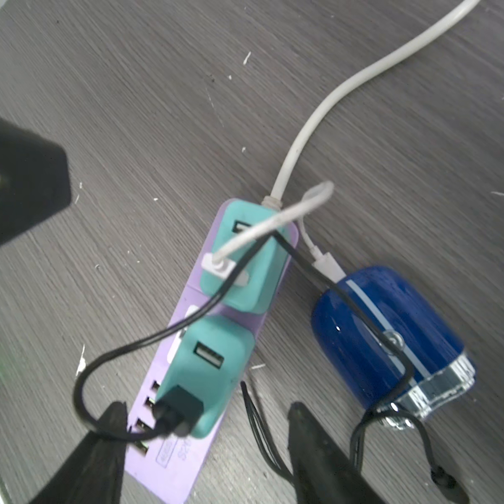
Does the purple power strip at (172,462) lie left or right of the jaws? Left
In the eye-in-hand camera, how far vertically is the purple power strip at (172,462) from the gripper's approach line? Down: 59 millimetres
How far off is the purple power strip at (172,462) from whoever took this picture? 138 millimetres
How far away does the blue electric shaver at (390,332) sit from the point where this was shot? 132 millimetres
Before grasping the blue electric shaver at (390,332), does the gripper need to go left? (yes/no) No
